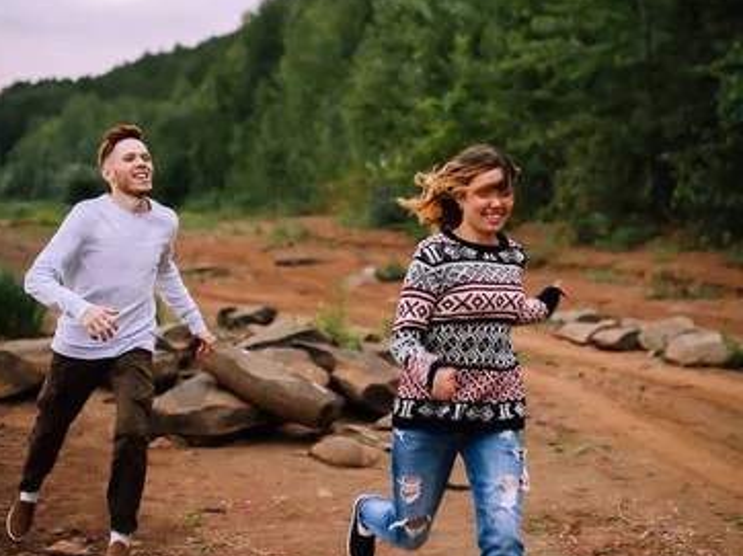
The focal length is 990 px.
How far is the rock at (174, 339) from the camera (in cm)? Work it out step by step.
Endpoints: (156, 339), (196, 339)
True size ≈ 36.5 cm
Size in pixels = 196 - 156 = 40 px
Depth = focal length · true size / size in pixels = 990 · 36.5 / 40 = 903.4 cm
